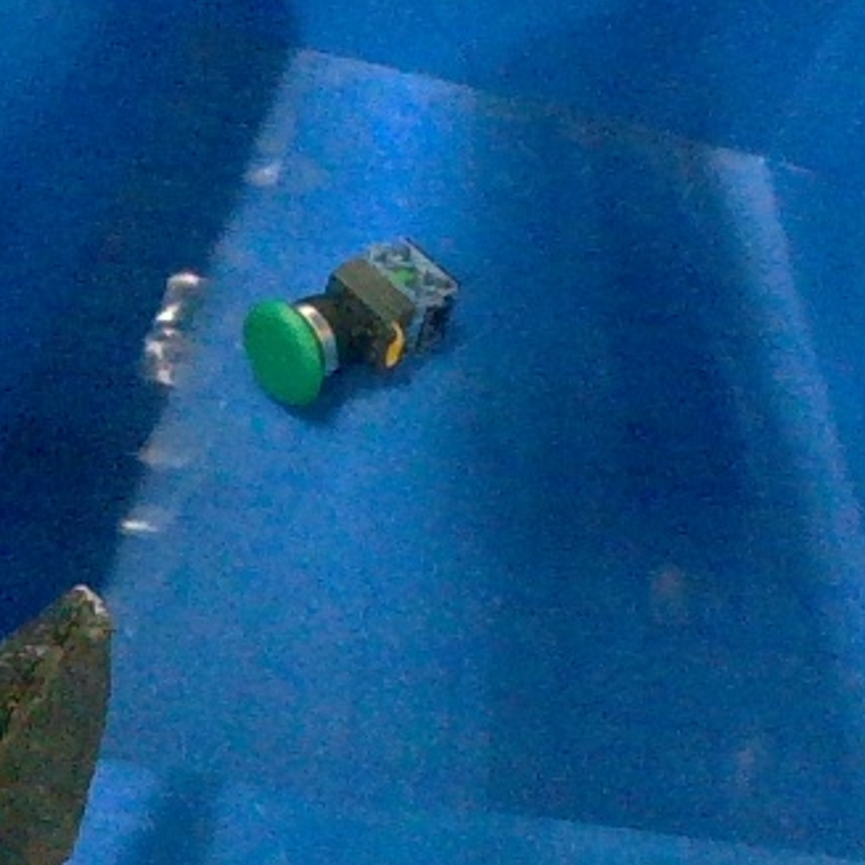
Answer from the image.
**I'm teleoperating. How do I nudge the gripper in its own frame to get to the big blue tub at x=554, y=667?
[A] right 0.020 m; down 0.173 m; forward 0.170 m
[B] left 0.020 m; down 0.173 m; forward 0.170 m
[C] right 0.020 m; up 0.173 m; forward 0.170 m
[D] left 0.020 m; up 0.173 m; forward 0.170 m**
A

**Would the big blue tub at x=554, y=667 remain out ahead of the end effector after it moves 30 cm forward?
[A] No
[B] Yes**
A

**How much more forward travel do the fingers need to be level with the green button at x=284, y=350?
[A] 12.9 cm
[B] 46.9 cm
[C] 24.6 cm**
C

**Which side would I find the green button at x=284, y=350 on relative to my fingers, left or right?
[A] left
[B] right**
A

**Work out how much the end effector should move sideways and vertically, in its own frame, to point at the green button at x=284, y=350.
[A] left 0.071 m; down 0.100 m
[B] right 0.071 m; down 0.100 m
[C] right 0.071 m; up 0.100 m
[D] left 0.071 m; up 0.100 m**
A

